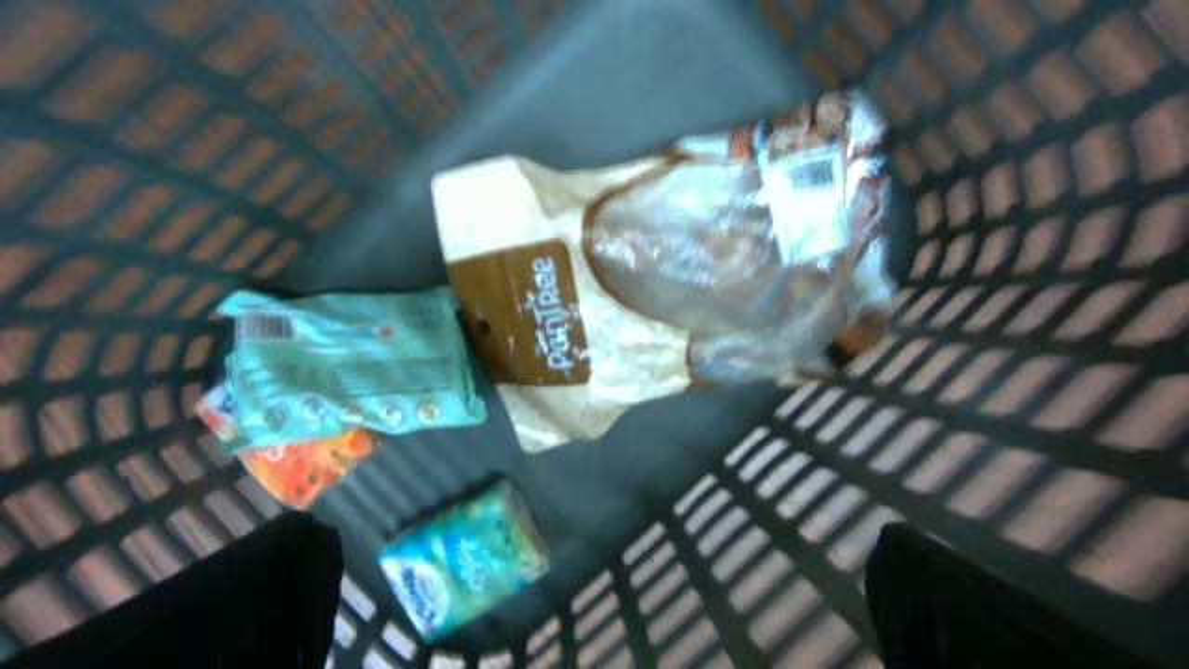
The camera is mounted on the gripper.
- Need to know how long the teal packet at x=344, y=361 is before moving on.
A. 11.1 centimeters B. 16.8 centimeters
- A
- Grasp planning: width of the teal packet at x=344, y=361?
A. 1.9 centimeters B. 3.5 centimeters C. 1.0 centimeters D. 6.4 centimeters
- D
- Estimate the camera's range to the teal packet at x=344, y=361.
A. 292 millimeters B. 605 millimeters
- A
